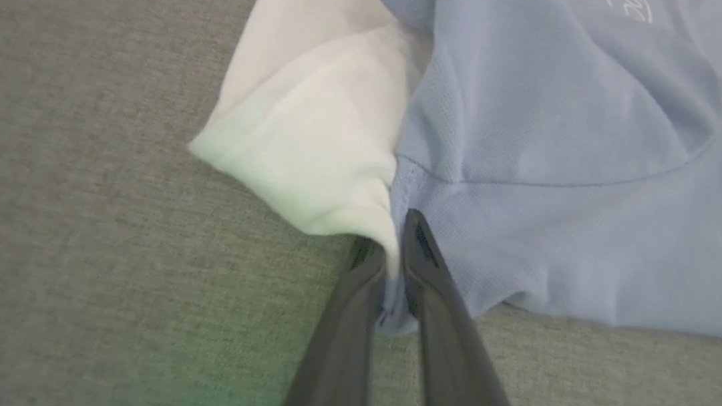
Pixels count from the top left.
How far away does the spot at pixel (412, 63) sit from the point where this was shot? Answer: 117 mm
Determine whether the white collar at (304, 103) is located at a distance greater than 150 mm from the camera. Yes or no? Answer: no
How far away does the spot at pixel (155, 230) sit from the point where this was shot? Answer: 100 mm
In this picture, how far from the camera is the spot at pixel (310, 281)? Answer: 102 mm
Q: distance between the white collar at (304, 103) and the spot at pixel (559, 321)? Answer: 111 mm
Please report the distance between the lens and the spot at pixel (559, 321). Answer: 105 mm
